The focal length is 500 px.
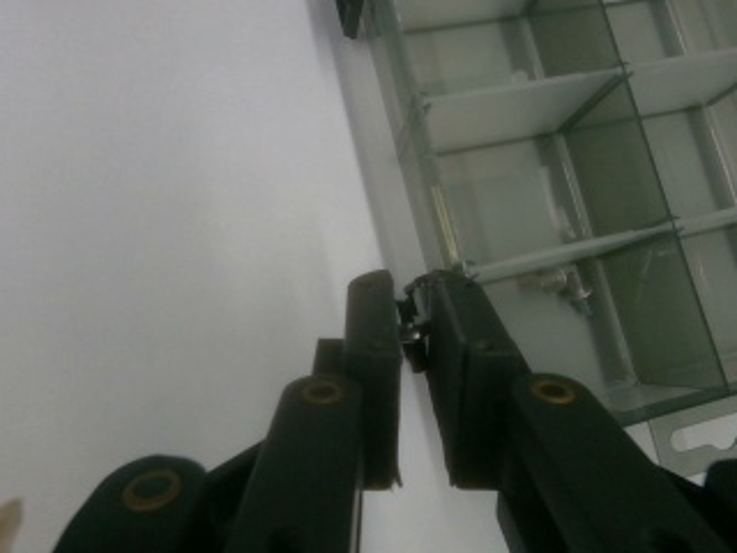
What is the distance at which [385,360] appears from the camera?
6.8 cm

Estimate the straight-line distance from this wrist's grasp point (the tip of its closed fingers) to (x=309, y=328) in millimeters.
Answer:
61

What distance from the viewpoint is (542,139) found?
0.184 m

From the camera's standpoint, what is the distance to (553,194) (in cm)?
18.2

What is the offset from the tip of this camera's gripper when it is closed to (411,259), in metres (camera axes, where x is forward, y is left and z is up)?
(0.061, -0.006, 0.012)

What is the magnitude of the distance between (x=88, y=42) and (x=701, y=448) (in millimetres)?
256

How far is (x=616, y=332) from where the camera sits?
0.176m

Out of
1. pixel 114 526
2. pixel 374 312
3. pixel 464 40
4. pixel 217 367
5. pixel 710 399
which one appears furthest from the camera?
pixel 464 40

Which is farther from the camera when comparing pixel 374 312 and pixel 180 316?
pixel 180 316

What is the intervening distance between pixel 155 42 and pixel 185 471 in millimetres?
165

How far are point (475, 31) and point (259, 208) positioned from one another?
0.105 m

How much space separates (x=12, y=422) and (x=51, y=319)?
0.033m

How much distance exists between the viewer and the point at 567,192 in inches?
7.16

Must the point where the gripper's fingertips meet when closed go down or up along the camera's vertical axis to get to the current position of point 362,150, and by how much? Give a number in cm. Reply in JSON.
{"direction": "up", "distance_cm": 5.1}

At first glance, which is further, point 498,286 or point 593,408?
point 498,286

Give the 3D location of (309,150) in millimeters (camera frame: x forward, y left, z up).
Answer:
(175, 21, 44)

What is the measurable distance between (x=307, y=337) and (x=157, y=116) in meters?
0.091

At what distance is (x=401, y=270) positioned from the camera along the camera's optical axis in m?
0.172

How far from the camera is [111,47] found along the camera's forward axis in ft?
0.562

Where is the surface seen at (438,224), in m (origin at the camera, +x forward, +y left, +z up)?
(0.137, -0.019, 0.014)

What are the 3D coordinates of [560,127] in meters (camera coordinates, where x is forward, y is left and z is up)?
(0.181, -0.069, 0.054)

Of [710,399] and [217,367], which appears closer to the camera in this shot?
[710,399]

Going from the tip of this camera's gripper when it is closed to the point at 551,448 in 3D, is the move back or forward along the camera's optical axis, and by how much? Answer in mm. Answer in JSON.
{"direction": "back", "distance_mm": 57}

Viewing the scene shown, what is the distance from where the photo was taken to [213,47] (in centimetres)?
17.6

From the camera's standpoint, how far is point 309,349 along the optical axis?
0.165 metres

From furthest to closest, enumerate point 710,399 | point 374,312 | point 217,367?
1. point 217,367
2. point 710,399
3. point 374,312

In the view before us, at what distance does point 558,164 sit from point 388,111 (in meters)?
0.065
